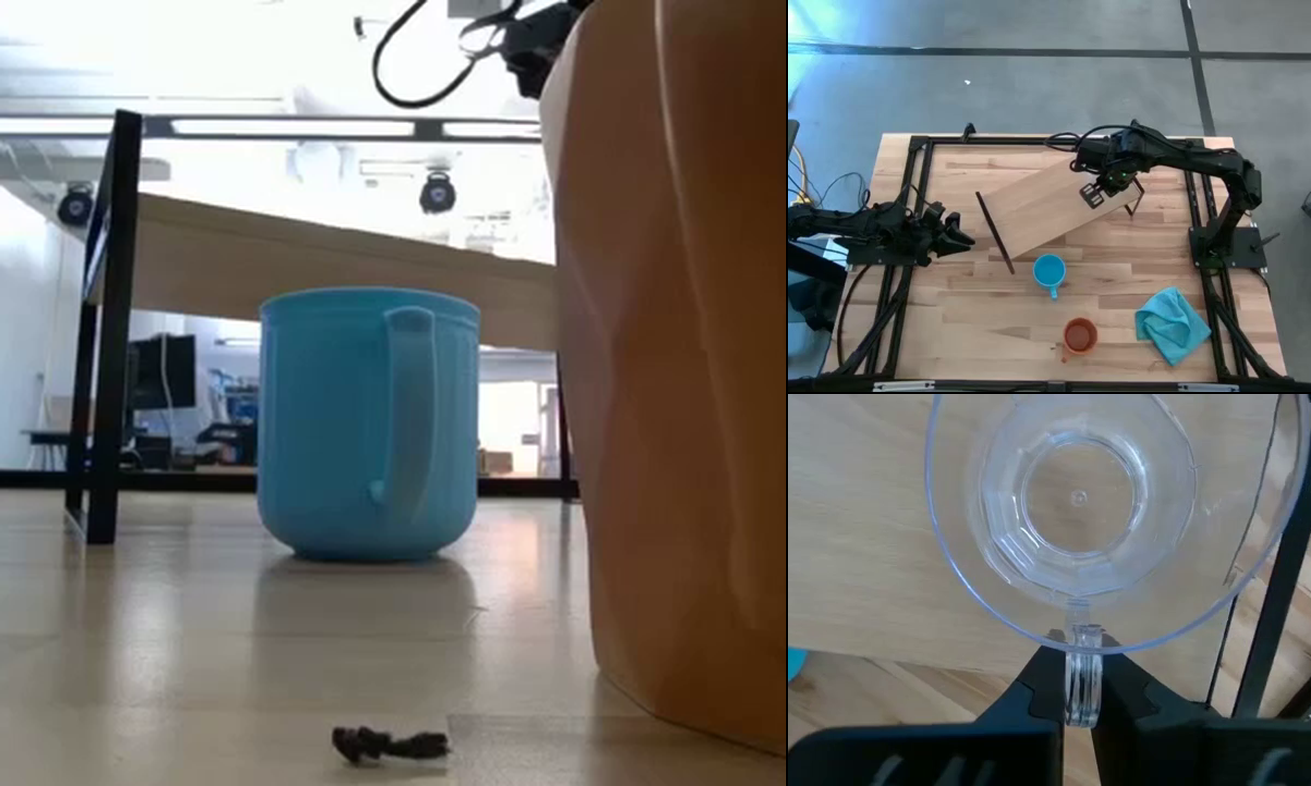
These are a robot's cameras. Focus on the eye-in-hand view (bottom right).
The distance from the camera to the point at (960, 680) is 331 millimetres.
From the lens, the point at (897, 629) is about 168 millimetres away.
Between the point at (1006, 668) and the point at (960, 680), the distance is 173 millimetres.
